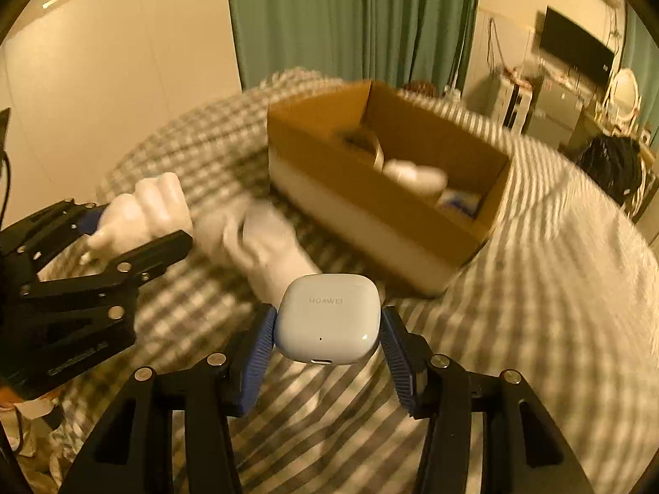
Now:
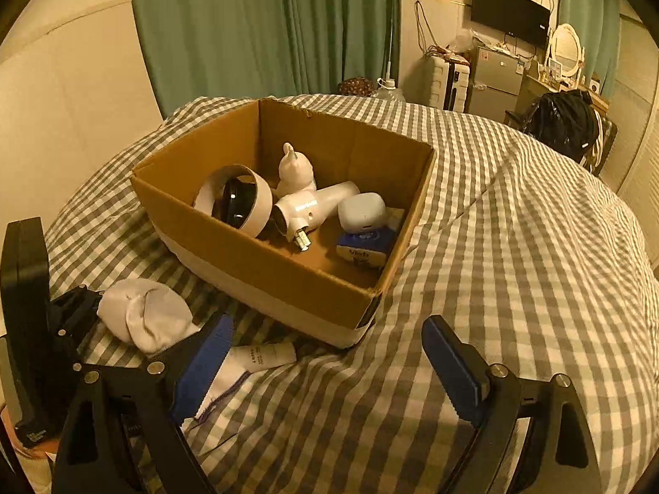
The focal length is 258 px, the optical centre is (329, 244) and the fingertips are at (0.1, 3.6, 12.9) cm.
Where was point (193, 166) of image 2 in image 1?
[316, 120]
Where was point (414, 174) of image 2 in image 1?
[493, 173]
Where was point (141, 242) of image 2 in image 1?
[246, 177]
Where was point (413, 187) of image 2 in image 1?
[491, 182]
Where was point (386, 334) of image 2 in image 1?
[470, 284]
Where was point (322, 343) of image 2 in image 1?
[410, 290]
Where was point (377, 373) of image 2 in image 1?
[470, 305]
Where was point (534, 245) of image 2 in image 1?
[569, 252]
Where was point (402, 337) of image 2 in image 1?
[483, 286]
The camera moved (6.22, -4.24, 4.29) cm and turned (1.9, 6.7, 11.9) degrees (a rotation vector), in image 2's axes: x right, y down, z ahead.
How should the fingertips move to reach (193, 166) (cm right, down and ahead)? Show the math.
Match in image 1: (316, 120)
Lens distortion: too large to triangulate
Depth: about 22.6 cm
Right of the camera: about -13.7 cm
Down from the camera: about -7.9 cm
Offset = (right, down, depth) - fingertips = (-13.7, -7.9, 22.6) - (0.1, 3.6, 12.9) = (-13.8, -11.5, 9.7) cm
Between the fingers? no
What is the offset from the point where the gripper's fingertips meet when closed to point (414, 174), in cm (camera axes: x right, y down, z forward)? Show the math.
Match in image 1: (493, 173)
Lens distortion: too large to triangulate
Depth: about 24.5 cm
Right of the camera: about 8.7 cm
Down from the camera: about -7.1 cm
Offset = (right, down, depth) - fingertips = (8.7, -7.1, 24.5) - (0.1, 3.6, 12.9) = (8.6, -10.7, 11.6) cm
Between the fingers? no
